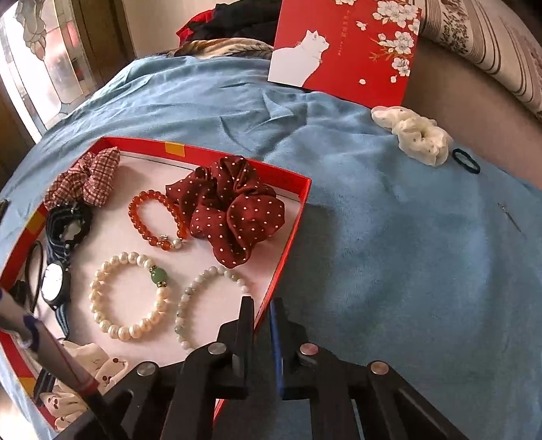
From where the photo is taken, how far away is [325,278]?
0.16 m

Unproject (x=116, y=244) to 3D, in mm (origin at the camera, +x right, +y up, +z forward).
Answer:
(-129, -17, 159)

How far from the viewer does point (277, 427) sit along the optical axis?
0.314 ft

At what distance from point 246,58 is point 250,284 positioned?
0.47m

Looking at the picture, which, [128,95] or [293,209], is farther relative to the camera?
[128,95]

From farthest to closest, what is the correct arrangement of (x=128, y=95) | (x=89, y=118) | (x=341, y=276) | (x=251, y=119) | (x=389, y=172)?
(x=128, y=95) → (x=89, y=118) → (x=251, y=119) → (x=389, y=172) → (x=341, y=276)

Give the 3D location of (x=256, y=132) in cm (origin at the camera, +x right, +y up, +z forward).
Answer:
(-1.6, 10.5, 26.0)

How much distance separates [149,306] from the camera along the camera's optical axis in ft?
0.43

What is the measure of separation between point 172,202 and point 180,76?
37.6 centimetres

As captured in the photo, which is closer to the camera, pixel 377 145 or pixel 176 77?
pixel 377 145

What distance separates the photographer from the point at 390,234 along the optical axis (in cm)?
17.8

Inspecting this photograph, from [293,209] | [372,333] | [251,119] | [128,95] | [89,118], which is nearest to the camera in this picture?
[372,333]

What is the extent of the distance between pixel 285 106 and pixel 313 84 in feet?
0.29

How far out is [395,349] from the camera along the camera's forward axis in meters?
0.12

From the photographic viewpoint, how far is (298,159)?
232mm

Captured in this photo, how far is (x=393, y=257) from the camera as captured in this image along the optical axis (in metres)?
0.17

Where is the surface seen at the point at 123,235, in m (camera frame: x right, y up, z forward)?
(-0.124, -0.010, 0.164)

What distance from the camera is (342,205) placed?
7.60 inches

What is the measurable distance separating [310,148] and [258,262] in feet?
0.49

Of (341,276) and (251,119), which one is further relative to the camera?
(251,119)

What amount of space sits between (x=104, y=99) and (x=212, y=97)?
0.30 m

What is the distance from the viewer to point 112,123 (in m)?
0.30

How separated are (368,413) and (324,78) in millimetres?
411
